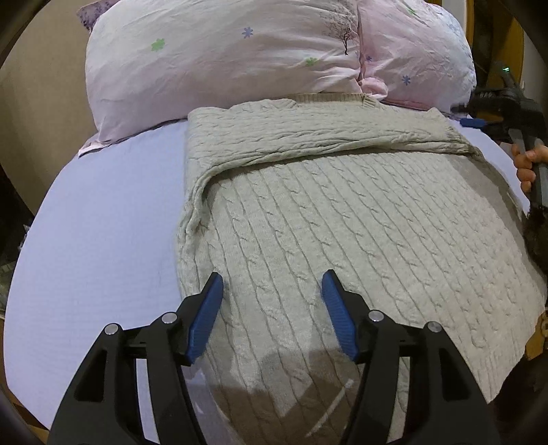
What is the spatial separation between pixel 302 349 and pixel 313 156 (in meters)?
0.176

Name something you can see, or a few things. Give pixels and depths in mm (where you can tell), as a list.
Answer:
- beige cable-knit sweater [343, 212]
- lavender bed sheet [96, 240]: 149 mm
- sleeve [308, 137]: 204 mm

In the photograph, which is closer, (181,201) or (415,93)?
(181,201)

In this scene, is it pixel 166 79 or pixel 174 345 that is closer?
pixel 174 345

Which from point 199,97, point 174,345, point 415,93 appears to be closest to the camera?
point 174,345

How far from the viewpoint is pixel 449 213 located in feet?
0.506

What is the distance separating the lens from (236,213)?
157mm

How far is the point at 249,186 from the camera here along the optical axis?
17.6 cm

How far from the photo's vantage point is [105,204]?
0.585 ft

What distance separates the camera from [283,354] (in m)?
0.095

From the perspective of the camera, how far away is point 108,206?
6.94 inches

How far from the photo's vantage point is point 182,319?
2.90 inches

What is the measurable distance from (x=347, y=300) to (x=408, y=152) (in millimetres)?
232

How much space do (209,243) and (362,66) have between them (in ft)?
1.560

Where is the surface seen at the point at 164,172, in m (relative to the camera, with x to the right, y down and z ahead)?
(-0.116, -0.057, 0.201)

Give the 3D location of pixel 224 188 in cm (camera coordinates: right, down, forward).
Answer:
(-4.1, -3.1, 17.5)

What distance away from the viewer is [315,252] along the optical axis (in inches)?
5.31

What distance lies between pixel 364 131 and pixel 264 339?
23.7 cm
